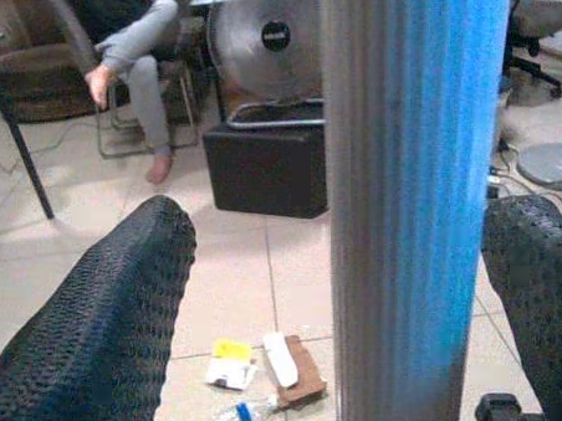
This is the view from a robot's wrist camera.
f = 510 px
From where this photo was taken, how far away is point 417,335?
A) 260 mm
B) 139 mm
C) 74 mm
C
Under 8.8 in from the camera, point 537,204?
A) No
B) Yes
B
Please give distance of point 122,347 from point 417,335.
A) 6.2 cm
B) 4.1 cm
B
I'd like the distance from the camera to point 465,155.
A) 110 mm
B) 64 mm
B
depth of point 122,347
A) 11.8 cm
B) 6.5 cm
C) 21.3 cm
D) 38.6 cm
B
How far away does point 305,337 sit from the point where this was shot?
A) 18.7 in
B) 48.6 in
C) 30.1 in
B
